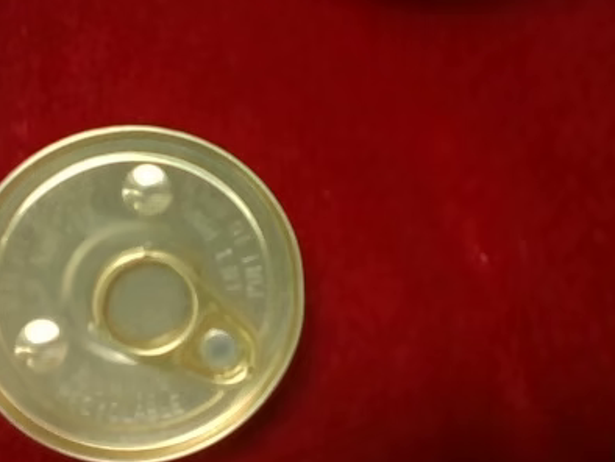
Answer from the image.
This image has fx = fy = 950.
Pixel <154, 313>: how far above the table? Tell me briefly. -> It's 1.4 inches up.
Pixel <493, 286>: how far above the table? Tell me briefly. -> Its height is 0.0 inches.
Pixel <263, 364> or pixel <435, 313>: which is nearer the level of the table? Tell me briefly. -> Pixel <435, 313> is lower.
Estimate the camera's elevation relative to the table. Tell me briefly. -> The camera is at 8.5 inches.
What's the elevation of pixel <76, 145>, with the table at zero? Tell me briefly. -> Its height is 1.4 inches.
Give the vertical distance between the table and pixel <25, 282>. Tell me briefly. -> Its height is 1.4 inches.
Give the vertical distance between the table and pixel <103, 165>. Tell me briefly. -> It's 1.4 inches up.
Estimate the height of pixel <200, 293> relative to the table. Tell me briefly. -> Its height is 1.4 inches.
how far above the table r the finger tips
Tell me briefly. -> The drop is 4.0 inches.
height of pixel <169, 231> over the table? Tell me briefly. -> Its height is 1.4 inches.
